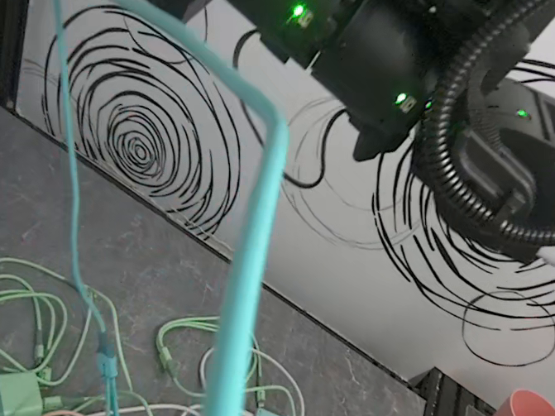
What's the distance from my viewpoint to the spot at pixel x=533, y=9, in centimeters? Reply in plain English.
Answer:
The spot at pixel x=533, y=9 sits about 23 cm away.
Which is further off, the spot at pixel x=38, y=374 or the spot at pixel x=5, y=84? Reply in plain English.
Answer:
The spot at pixel x=5, y=84 sits farther back.
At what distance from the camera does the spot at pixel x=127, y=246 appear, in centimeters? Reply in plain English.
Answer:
It's 71 cm away.
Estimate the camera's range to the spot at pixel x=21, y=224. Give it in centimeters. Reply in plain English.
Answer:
Around 66 cm.
